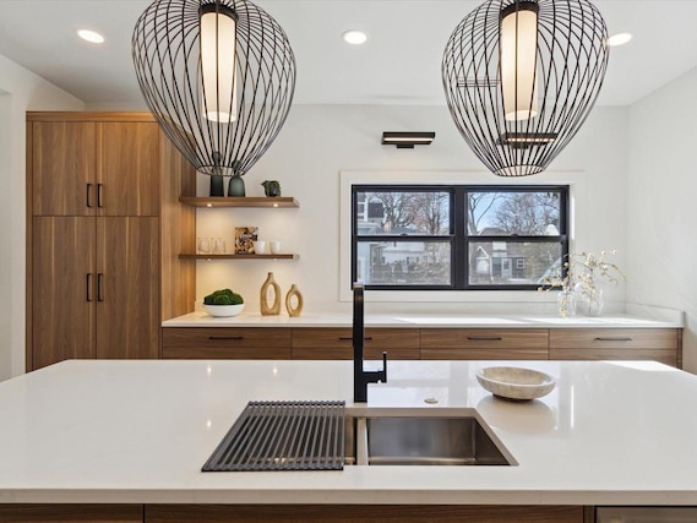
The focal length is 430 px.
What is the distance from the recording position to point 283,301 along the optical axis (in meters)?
3.47

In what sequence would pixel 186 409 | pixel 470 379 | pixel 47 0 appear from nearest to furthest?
1. pixel 186 409
2. pixel 470 379
3. pixel 47 0

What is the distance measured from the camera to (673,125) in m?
2.87

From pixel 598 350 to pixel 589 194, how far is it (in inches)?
51.5

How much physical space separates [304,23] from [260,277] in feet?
6.23

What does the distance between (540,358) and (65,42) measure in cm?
353

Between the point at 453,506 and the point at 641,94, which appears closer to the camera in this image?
the point at 453,506

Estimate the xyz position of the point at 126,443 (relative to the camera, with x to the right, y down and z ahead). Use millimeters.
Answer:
(-525, 433, 1025)

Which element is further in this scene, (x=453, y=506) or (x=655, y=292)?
(x=655, y=292)

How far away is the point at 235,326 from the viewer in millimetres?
2880

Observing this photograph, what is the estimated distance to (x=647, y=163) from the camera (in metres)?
3.13

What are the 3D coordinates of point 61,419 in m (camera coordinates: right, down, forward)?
(-0.78, 0.43, 1.18)

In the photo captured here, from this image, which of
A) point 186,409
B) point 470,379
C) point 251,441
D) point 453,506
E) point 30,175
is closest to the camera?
point 453,506

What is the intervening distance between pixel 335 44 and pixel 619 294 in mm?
2883

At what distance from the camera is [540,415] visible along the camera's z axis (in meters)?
1.20

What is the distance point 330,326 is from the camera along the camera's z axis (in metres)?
2.88

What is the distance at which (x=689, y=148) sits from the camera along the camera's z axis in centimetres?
272

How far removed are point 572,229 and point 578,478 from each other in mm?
2975

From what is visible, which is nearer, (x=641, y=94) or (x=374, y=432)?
(x=374, y=432)

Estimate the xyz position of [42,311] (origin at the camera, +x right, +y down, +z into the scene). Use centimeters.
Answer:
(-203, 33, 288)

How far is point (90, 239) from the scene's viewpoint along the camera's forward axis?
2.87m

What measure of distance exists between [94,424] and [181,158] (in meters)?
2.47

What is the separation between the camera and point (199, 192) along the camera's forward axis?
3.47 m
